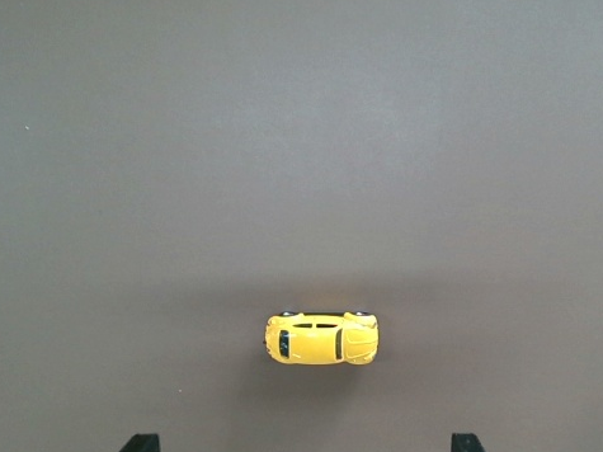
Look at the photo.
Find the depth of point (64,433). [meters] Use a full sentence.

In this image, the depth of point (64,433) is roughly 0.493 m.

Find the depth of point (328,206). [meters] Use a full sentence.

In this image, the depth of point (328,206) is roughly 0.464 m.

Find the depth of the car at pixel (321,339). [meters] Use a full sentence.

In this image, the depth of the car at pixel (321,339) is roughly 0.431 m.

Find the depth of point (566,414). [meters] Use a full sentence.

In this image, the depth of point (566,414) is roughly 0.463 m.

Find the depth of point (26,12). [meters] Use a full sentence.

In this image, the depth of point (26,12) is roughly 0.466 m.

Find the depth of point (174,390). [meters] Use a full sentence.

In this image, the depth of point (174,390) is roughly 0.483 m.

